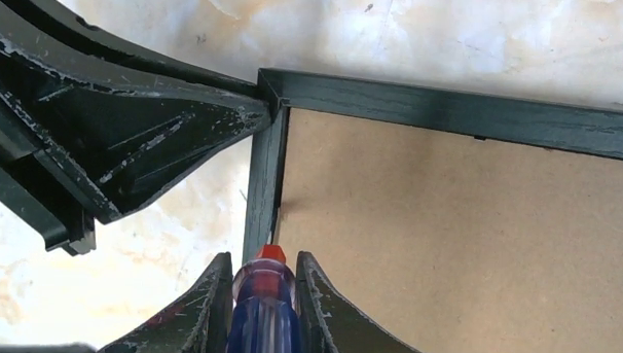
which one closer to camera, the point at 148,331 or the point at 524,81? point at 148,331
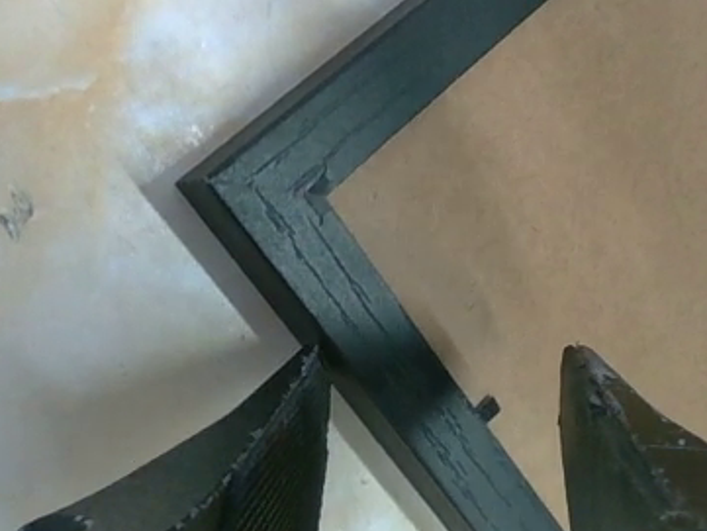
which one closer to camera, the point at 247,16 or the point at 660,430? point at 660,430
